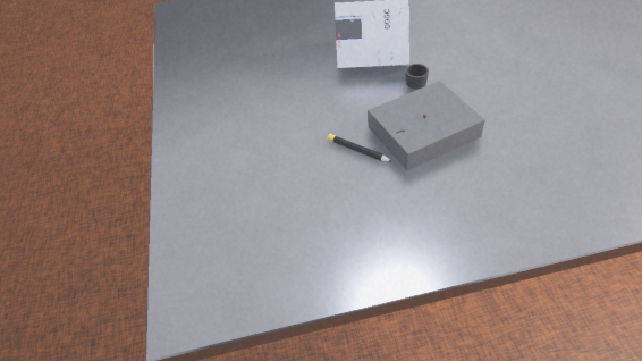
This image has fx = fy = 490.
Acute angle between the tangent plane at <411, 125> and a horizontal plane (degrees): 0
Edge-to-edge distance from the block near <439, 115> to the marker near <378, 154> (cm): 1.1
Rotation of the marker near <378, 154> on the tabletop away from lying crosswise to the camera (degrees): 33
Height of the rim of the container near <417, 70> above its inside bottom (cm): 2.3
